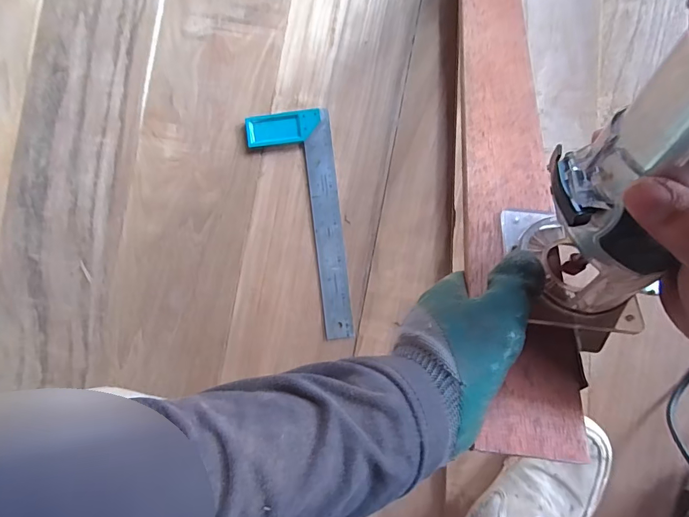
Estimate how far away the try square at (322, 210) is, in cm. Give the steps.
Edge pixels: (300, 109), (330, 340)
Actual span ≈ 31.5 cm
Span in the image = √((330 − 300)² + (340 − 109)²) = 233 px
Focal length ≈ 410 px
Distance = focal length × actual span / span in the image = 410 × 31.5 / 233 = 55.4 cm
